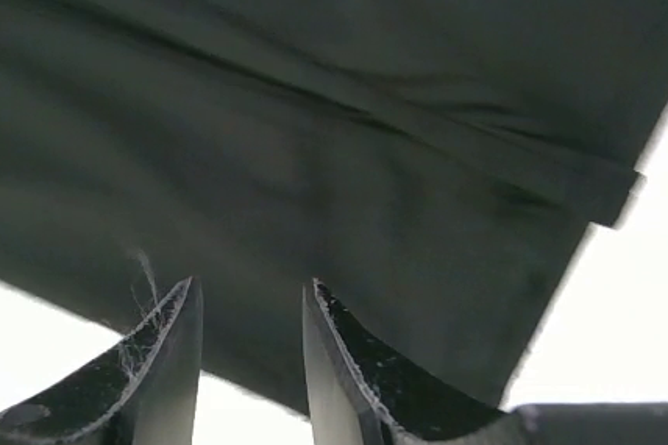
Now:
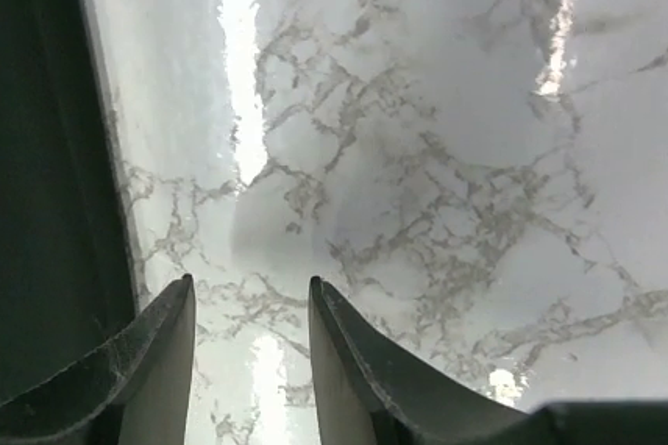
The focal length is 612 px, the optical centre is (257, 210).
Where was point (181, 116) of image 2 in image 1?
[51, 308]
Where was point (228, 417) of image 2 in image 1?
out of view
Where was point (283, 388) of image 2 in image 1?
out of view
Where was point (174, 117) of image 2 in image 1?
[46, 309]
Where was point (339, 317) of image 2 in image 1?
on the gripper
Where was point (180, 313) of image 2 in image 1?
on the gripper
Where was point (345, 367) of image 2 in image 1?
on the gripper
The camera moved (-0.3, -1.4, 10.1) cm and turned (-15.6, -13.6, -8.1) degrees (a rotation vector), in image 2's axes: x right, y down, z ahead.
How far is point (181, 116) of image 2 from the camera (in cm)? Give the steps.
In image 1: (51, 308)
Lens distortion: small
Corrected for the turn = (51, 308) rotated by (15.6, 13.6, 8.1) degrees = (204, 121)
Shift in x = 204 - 181 = 23 px
Pixels from centre = 204 - 257 = -53 px
Depth = (focal length × move right - pixels from centre × move ahead) / shift = (612 × (-0.3) - (-53) × 10.1) / 23 = (-183.6 - (-535.3)) / 23 = 351.7 / 23 = 15.3 cm
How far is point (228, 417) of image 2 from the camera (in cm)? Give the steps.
In image 1: out of view, so can't triangulate
Depth by eye ≈ 19.5 cm
